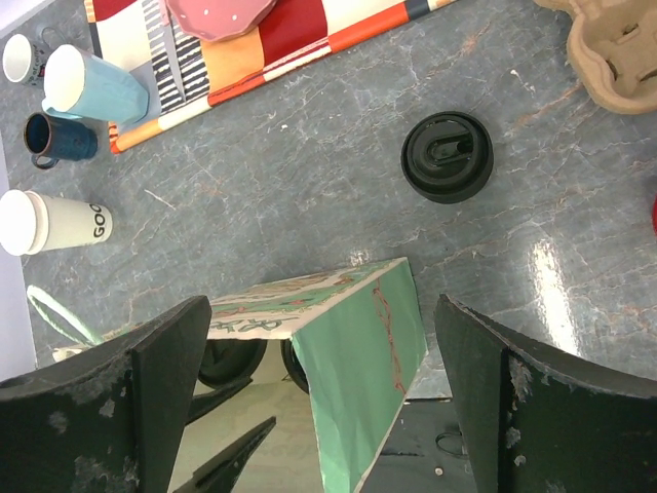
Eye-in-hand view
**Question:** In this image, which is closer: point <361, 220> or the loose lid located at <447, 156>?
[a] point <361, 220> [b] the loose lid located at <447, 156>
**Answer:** [b] the loose lid located at <447, 156>

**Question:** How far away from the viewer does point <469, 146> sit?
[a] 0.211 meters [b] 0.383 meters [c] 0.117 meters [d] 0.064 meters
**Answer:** [b] 0.383 meters

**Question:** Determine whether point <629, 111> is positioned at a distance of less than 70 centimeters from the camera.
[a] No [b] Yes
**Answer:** [b] Yes

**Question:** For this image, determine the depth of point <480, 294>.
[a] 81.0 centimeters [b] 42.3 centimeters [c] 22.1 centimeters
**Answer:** [b] 42.3 centimeters

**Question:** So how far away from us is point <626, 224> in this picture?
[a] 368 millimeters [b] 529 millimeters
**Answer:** [a] 368 millimeters

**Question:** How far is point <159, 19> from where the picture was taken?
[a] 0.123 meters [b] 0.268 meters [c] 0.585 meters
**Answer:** [c] 0.585 meters

